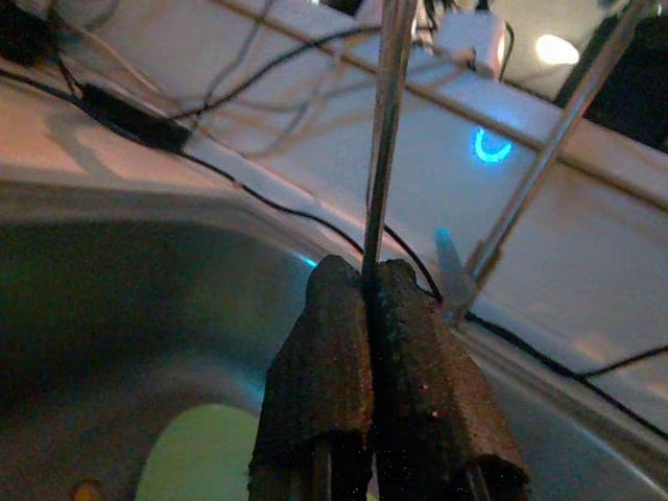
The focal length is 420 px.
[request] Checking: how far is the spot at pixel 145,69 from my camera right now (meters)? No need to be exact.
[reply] 0.57 m
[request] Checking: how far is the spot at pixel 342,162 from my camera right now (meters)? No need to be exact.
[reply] 0.50 m
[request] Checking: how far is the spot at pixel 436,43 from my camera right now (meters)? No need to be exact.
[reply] 0.43 m
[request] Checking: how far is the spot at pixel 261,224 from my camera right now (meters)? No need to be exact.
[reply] 0.44 m
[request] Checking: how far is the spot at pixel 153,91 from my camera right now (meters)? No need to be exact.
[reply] 0.56 m
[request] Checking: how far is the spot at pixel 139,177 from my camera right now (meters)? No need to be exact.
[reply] 0.39 m
